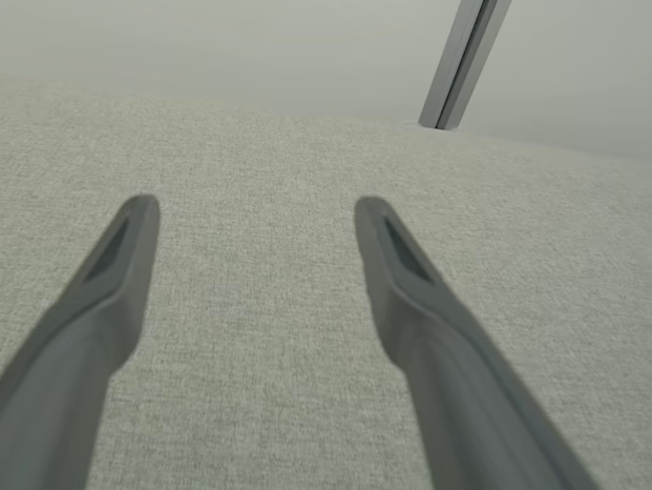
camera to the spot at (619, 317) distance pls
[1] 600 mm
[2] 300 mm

[2] 300 mm

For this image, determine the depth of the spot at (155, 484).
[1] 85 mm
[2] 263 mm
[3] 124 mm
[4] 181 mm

[4] 181 mm

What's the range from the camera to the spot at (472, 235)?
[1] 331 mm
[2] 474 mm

[1] 331 mm

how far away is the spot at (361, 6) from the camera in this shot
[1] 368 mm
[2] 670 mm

[2] 670 mm

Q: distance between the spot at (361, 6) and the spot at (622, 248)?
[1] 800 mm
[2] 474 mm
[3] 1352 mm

[2] 474 mm

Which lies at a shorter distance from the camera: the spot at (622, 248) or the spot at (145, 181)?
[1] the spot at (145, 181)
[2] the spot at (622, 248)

[1] the spot at (145, 181)

